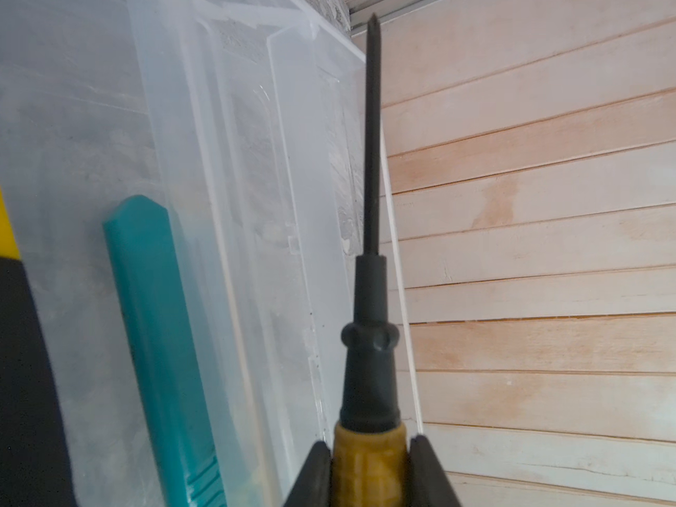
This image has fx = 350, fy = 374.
Query: Does a leftward nudge carry the teal utility knife at pixel (160, 341) away from the centre or toward the centre of the image?
[A] away from the centre
[B] toward the centre
Result: A
Query: To put a marker next to the screwdriver at pixel (369, 315) on the side farthest from the teal utility knife at pixel (160, 341), should it go on the left or right of the screwdriver at pixel (369, 315) in the photo?
[A] right
[B] left
Result: A
